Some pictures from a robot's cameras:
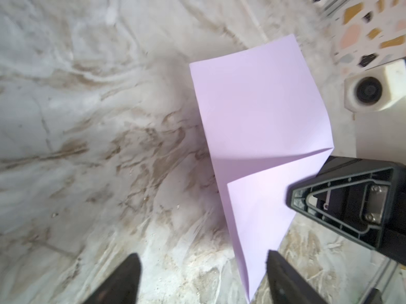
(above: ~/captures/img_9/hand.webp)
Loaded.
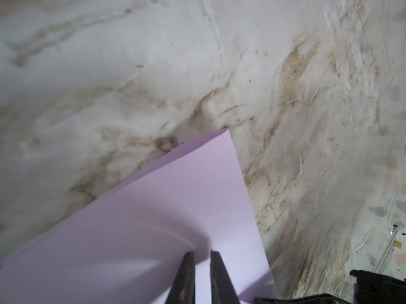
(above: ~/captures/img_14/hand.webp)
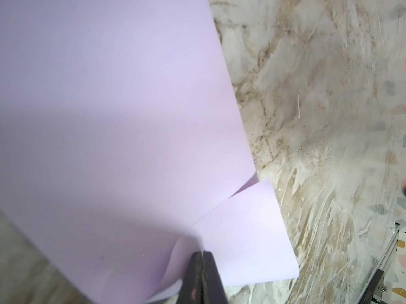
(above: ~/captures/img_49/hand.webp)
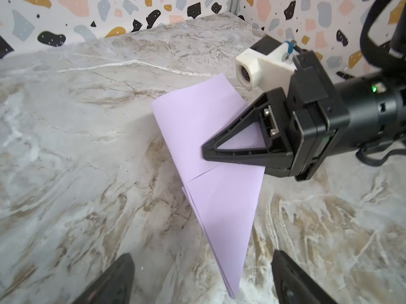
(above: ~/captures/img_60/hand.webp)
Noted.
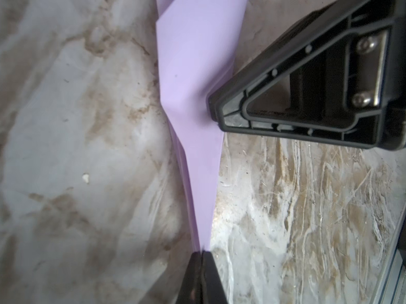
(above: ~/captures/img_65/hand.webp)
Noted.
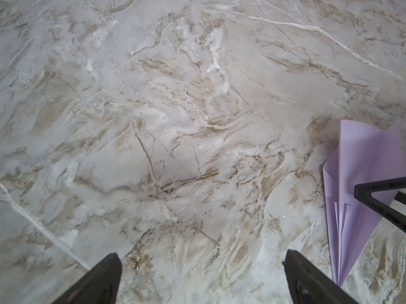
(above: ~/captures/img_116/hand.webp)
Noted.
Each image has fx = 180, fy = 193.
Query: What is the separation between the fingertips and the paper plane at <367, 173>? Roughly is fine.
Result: about 0.25 m
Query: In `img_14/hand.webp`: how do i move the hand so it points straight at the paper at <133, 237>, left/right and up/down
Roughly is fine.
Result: left 0.03 m / up 0.03 m
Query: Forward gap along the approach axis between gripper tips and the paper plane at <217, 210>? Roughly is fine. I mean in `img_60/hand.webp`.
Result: about 0.06 m
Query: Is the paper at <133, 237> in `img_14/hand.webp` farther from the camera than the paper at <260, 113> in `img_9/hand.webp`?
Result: nope
